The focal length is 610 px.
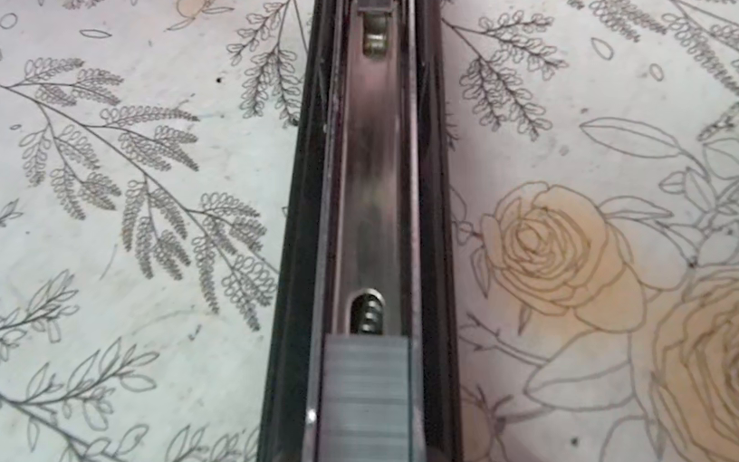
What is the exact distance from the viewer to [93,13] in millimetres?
177

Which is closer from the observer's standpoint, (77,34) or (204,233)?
(204,233)

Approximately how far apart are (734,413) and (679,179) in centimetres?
4.3

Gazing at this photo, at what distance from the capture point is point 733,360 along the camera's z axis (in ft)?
0.376

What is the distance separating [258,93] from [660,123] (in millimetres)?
96

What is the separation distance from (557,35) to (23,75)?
0.489 feet

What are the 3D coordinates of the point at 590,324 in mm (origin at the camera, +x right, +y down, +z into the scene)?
(42, 16, 121)

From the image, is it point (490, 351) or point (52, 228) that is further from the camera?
point (52, 228)

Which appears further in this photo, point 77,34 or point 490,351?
point 77,34

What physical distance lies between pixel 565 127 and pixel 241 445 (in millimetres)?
93

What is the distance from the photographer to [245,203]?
143mm

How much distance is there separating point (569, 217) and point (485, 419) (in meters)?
0.042

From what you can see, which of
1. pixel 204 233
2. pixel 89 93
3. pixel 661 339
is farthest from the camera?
pixel 89 93

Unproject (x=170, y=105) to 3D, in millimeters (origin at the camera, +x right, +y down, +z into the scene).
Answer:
(-53, -32, 158)

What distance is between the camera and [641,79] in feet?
0.454

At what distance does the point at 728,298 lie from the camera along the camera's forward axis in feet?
0.388

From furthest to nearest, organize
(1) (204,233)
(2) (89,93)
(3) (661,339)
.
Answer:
1. (2) (89,93)
2. (1) (204,233)
3. (3) (661,339)

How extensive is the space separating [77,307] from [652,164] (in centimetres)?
13.0

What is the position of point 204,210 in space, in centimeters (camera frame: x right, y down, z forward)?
(-3.9, -0.5, 14.5)

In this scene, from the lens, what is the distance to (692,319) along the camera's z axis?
0.118m

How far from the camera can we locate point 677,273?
0.122 metres

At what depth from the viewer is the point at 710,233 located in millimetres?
123

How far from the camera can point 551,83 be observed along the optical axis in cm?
14.2
